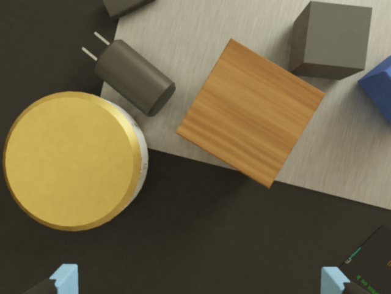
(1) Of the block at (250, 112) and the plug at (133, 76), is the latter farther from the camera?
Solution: Yes.
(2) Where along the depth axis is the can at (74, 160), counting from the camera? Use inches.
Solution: Around 8.0 inches.
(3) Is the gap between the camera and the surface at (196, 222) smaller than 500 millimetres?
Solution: Yes.
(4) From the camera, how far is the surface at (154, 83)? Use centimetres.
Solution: Around 20.7 centimetres.
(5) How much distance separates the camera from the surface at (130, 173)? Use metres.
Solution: Around 0.202 metres.
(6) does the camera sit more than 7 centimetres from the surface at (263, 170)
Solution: Yes.
